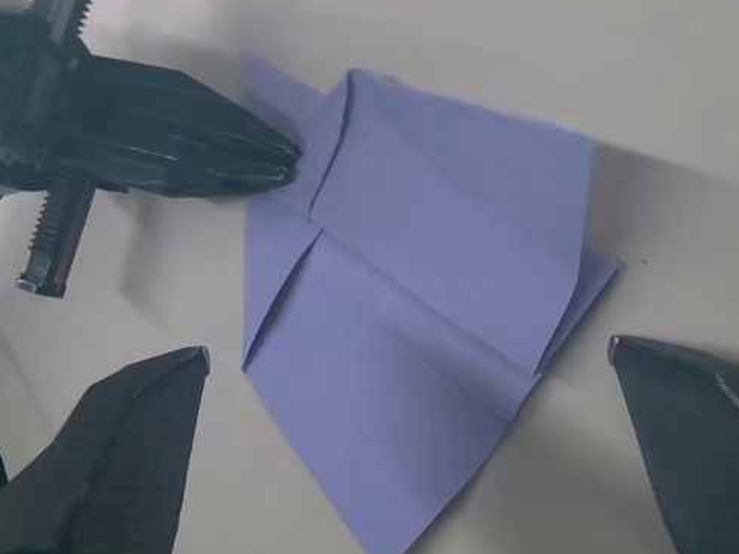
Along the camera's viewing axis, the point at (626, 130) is 11.2 cm out.
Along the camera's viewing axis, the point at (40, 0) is 17.2 cm out.
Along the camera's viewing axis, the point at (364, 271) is 14.5 cm out.
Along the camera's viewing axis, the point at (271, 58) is 19.3 cm out.
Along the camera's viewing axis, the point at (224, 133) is 16.4 cm out.
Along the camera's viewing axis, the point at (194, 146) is 16.6 cm out.
